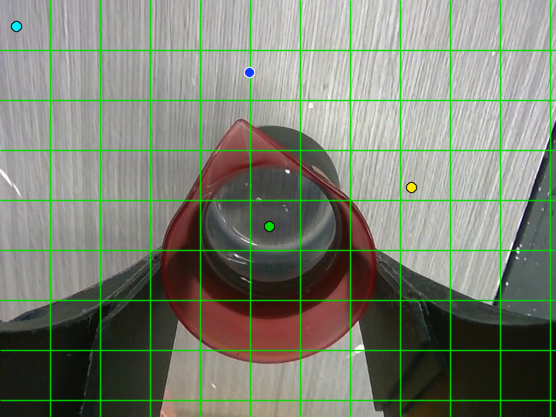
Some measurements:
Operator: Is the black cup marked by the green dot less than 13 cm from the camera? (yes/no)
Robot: No
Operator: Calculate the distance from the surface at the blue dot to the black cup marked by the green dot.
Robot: 10.4 cm
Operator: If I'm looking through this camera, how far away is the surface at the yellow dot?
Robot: 24.6 cm
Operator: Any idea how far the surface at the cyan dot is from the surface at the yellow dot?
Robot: 27.7 cm
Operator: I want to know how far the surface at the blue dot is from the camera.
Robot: 22.1 cm
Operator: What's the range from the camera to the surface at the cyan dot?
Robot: 20.9 cm
